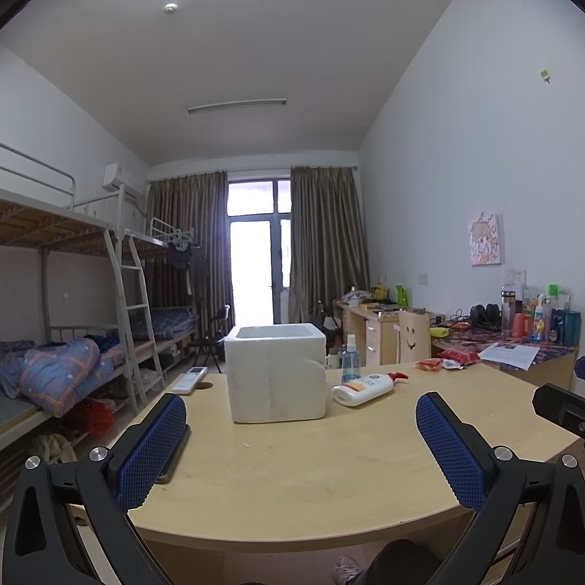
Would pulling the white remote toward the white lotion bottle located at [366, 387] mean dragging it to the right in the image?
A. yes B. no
A. yes
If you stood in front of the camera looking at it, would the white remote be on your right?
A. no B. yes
B. yes
